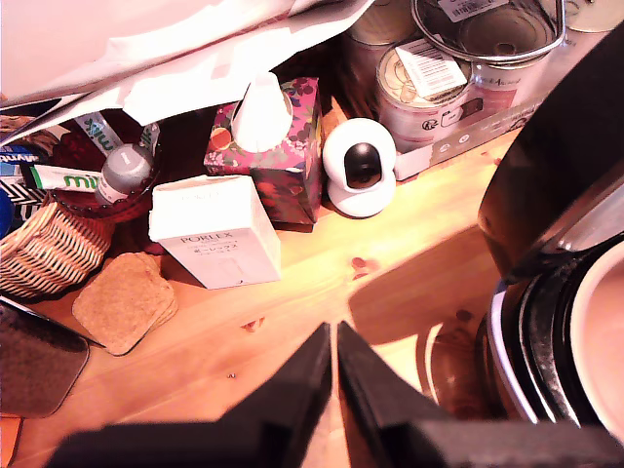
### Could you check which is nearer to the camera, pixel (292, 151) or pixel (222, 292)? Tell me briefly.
Pixel (292, 151) is the nearer one.

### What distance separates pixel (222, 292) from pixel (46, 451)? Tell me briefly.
Roughly 19 centimeters.

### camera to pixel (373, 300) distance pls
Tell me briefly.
Approximately 39 centimeters.

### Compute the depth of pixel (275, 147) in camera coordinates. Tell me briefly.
Roughly 32 centimeters.

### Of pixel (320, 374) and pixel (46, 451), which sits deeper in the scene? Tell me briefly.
Pixel (46, 451) is further.

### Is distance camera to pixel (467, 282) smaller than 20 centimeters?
no

